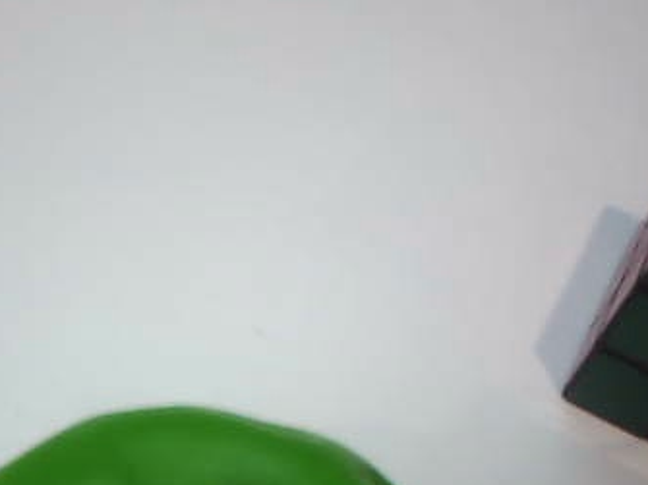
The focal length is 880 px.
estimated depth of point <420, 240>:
220 millimeters
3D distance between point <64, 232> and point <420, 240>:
87 millimeters
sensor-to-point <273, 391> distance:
183 millimeters
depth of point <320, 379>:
187 millimeters
